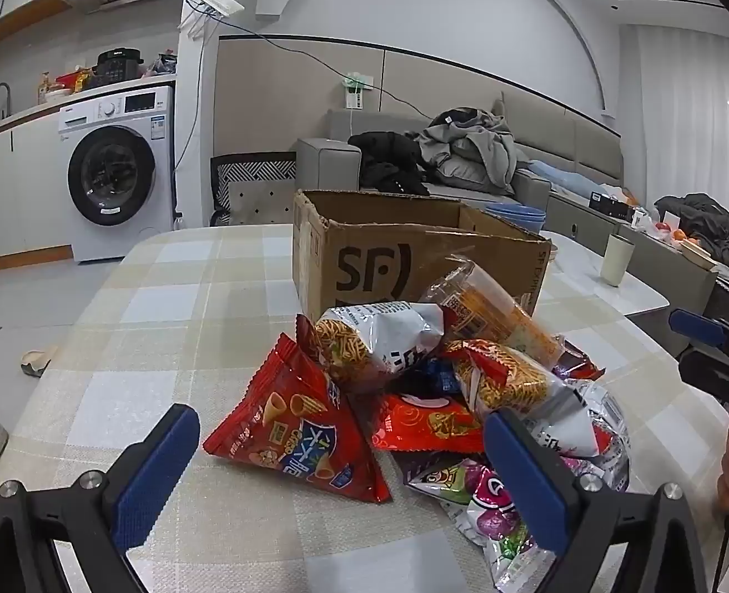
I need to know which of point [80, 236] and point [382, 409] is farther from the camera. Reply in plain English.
When point [80, 236] and point [382, 409] are compared by camera distance, the farther is point [80, 236].
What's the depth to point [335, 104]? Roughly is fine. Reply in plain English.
Relative to the camera, point [335, 104] sits at a depth of 8 ft.
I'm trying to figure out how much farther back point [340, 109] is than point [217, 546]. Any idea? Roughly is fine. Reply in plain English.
Point [340, 109] sits deeper in the scene than point [217, 546], by 8 ft.
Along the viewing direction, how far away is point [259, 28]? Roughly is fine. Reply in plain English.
Seen from the camera, point [259, 28] lies at a depth of 7 ft.
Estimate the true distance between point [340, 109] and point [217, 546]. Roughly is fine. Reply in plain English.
The 3D distance between point [340, 109] and point [217, 546] comes to 9 ft.
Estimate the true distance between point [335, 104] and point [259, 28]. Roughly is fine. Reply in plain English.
Straight-line distance, point [335, 104] to point [259, 28]: 3 ft.
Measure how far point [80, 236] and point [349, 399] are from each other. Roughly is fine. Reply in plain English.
Point [80, 236] and point [349, 399] are 8 ft apart.
